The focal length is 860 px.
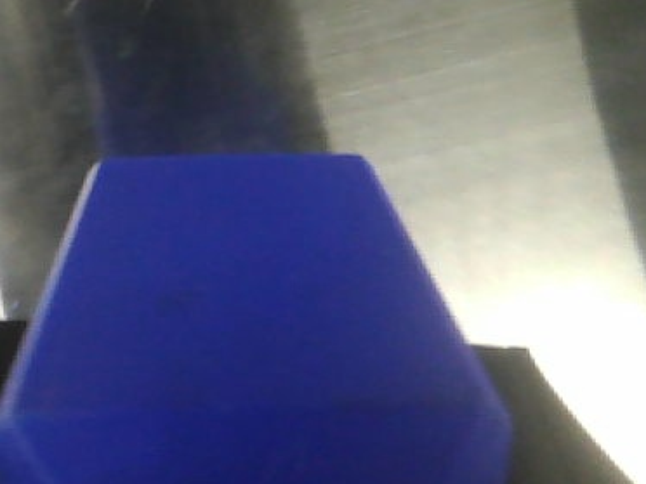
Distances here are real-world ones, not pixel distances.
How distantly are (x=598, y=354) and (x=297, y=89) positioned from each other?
0.299 ft

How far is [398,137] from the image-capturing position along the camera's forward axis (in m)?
0.214

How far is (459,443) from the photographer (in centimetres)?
7.7

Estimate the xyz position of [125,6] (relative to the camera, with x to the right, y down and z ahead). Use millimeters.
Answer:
(-45, -54, 192)

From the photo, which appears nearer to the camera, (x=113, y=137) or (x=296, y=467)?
(x=296, y=467)

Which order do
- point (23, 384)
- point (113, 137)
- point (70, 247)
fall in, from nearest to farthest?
point (23, 384)
point (70, 247)
point (113, 137)

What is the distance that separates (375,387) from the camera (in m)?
0.078

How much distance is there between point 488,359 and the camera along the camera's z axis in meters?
0.108

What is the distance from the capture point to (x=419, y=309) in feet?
0.295

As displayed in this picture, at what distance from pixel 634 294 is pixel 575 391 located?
0.083 ft

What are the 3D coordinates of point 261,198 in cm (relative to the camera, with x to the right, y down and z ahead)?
(-0.8, -0.6, 11.0)

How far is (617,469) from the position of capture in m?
0.095

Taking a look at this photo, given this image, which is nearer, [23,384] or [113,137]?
[23,384]

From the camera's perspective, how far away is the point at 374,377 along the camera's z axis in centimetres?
8.0

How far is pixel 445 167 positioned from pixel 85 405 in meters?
0.157

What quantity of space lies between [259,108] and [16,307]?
0.240ft

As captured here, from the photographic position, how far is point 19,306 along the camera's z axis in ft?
0.635

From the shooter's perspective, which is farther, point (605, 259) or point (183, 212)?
point (605, 259)

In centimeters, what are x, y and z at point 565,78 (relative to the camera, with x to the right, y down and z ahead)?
(5.9, -4.0, 21.8)

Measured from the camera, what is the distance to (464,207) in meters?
0.208

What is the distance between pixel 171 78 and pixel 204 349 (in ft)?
0.435

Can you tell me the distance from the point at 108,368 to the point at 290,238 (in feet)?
0.104

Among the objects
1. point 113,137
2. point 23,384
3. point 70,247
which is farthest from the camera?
point 113,137
